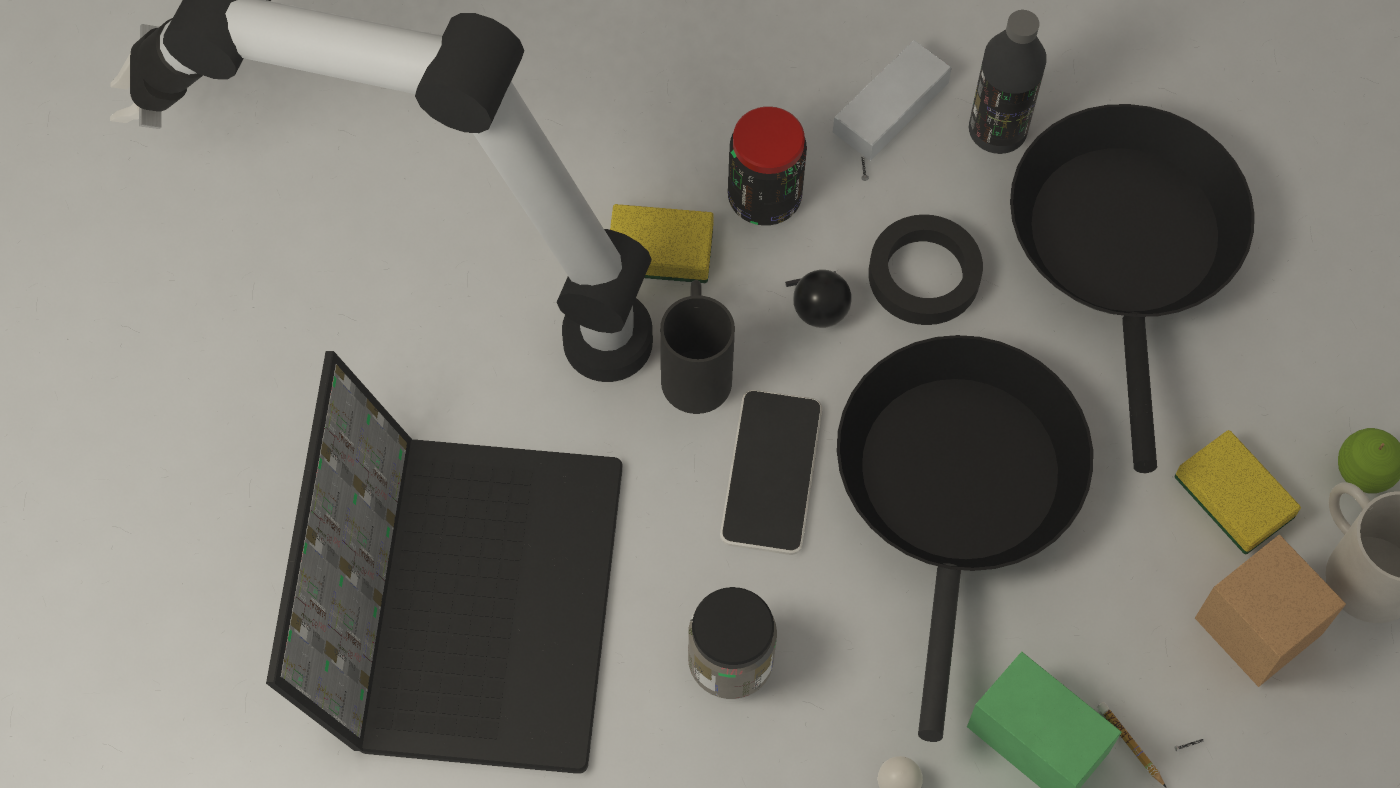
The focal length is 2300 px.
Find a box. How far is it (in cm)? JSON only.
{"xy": [1269, 610], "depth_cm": 204.2}
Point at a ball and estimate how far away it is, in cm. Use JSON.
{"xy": [822, 298], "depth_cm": 220.4}
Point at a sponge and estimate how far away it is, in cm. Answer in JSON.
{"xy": [1237, 492], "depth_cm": 215.5}
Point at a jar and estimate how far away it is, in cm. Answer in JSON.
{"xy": [766, 166], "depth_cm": 219.6}
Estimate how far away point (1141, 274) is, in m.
2.275
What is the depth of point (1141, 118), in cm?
231.5
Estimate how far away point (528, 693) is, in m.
2.079
